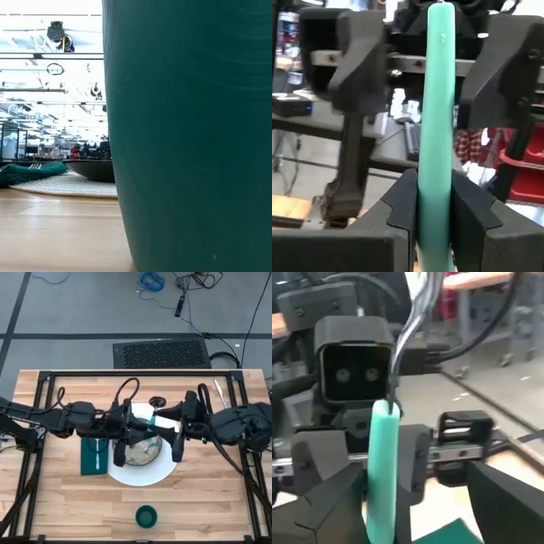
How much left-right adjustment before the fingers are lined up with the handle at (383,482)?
left: 12 millimetres
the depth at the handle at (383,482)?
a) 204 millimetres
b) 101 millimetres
b
